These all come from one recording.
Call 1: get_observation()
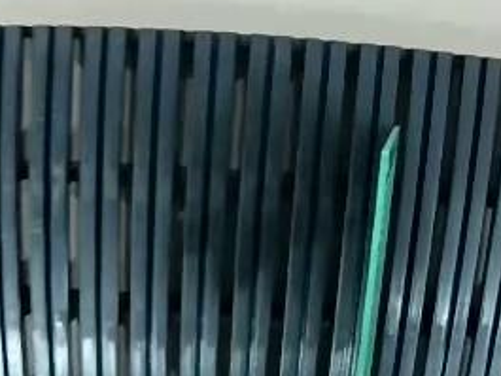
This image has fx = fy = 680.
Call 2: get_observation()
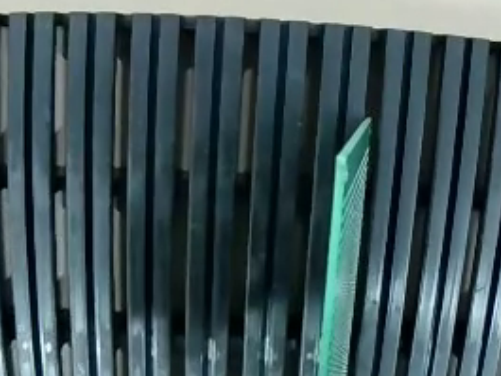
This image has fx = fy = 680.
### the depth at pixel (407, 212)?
Roughly 17.8 cm from the viewpoint.

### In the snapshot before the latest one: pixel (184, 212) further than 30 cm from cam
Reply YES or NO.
NO

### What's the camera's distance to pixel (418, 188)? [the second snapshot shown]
Looks like 17.6 cm.

